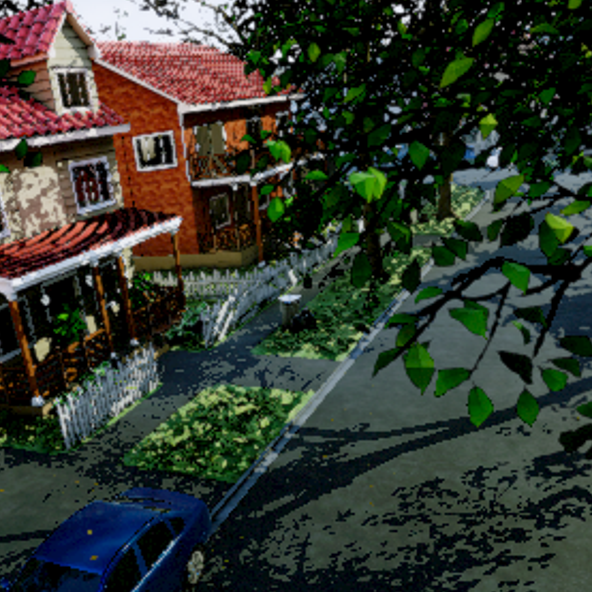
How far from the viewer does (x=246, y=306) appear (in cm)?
2315

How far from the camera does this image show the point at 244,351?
1987 cm

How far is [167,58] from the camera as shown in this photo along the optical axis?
34.8 metres

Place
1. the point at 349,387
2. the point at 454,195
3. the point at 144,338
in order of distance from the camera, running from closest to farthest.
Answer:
the point at 349,387 < the point at 144,338 < the point at 454,195

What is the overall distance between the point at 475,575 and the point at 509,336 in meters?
10.7

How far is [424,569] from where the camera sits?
9.61m

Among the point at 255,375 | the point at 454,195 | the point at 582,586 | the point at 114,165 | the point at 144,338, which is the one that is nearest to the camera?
the point at 582,586

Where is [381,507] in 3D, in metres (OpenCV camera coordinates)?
(1.43, 3.53, 11.33)

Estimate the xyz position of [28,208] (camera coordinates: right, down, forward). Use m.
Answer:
(-7.20, -2.35, 18.40)

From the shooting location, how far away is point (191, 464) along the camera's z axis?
13.1 meters

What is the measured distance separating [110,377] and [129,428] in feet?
8.17

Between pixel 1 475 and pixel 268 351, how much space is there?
8750mm

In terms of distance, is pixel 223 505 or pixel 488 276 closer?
pixel 223 505

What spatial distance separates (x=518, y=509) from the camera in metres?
11.1

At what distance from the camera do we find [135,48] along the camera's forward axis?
34538 mm

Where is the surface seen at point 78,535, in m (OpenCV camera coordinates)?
(-2.86, 3.12, 8.34)

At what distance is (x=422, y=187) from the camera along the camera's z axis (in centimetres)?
263

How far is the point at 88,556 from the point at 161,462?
5411mm

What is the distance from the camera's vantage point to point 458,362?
58.4 feet

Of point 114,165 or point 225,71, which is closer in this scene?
point 114,165

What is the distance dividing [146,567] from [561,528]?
6.23 metres

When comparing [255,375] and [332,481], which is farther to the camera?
[255,375]

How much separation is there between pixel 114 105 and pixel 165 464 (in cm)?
2177
